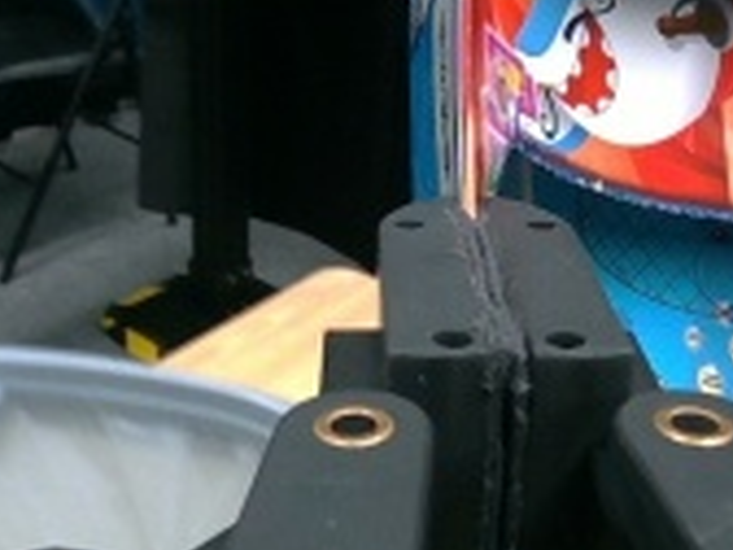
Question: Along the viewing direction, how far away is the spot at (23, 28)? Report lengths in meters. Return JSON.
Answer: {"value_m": 2.16}

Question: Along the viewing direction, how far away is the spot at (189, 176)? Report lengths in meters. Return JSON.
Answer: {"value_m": 1.78}

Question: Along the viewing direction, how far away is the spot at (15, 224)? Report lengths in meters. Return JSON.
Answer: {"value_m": 2.26}

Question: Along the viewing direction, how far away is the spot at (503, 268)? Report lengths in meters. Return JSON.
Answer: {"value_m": 0.10}

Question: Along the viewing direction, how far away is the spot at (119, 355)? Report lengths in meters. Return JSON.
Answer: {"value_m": 1.84}

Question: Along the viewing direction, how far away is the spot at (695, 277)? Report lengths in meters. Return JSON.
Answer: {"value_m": 0.18}

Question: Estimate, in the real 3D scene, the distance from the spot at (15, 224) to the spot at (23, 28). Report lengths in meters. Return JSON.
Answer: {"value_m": 0.45}

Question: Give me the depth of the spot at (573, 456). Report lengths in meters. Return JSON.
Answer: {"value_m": 0.08}

